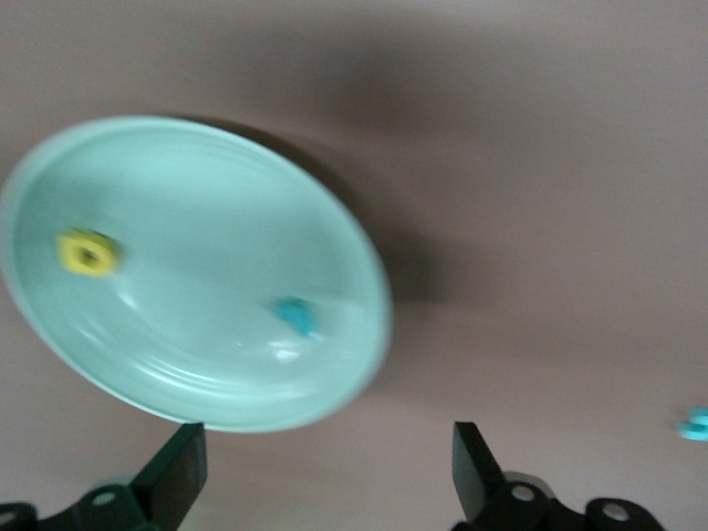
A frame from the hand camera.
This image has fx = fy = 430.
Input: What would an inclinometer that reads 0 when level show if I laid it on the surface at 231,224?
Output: 2 deg.
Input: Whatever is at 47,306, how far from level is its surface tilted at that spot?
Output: 47 deg.
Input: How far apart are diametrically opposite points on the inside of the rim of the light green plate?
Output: 19.0 cm.
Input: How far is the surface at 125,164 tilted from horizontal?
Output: 25 deg.
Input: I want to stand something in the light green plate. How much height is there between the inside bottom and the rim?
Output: 2.4 cm.
